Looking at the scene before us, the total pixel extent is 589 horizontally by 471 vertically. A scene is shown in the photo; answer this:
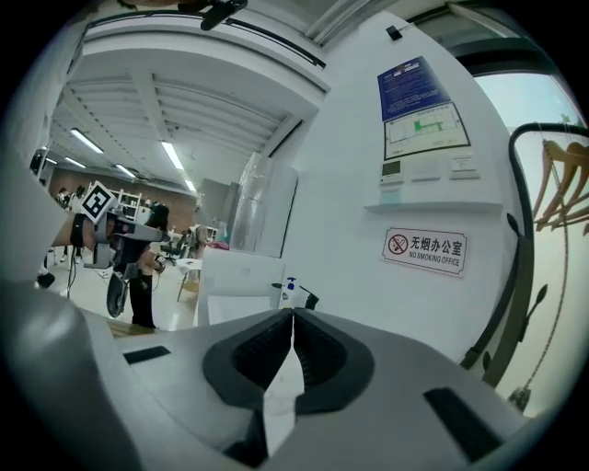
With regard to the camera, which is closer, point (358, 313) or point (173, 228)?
point (358, 313)

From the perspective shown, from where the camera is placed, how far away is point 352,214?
22.37 inches

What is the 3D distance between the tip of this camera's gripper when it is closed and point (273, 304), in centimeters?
66.8

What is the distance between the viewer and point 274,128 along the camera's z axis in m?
1.657

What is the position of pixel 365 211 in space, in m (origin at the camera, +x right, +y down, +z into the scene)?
(0.283, -0.113, 0.514)

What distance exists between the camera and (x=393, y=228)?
0.410 m

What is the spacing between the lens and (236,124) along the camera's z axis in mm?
1608

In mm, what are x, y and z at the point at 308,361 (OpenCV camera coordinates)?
(10, 91, 83)

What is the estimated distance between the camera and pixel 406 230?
37.2 centimetres

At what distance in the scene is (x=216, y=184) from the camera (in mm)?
1124

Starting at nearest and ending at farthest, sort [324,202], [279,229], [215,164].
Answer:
1. [324,202]
2. [279,229]
3. [215,164]

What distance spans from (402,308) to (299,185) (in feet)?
3.139

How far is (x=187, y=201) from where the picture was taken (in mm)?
4535

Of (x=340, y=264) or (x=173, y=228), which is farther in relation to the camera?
(x=173, y=228)

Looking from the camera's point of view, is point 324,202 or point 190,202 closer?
point 324,202

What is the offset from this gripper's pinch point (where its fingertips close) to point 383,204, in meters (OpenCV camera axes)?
(0.304, -0.170, 0.307)

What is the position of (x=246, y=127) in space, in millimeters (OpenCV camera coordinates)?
(-726, -1664, 1664)

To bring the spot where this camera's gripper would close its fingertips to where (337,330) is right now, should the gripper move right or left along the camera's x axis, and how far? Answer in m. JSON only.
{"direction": "right", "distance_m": 0.033}

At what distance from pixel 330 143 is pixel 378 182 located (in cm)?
54.3

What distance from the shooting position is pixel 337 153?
71.1cm

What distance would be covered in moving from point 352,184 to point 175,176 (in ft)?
17.878

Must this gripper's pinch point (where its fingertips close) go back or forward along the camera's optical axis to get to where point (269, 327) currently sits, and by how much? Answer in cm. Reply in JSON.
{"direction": "back", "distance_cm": 2.4}

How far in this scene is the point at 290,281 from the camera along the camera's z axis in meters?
0.651

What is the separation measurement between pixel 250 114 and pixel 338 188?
1775 millimetres

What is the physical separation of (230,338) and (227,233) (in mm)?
991

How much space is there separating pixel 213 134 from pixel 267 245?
91.50 inches

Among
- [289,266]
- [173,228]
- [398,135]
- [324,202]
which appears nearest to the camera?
[398,135]
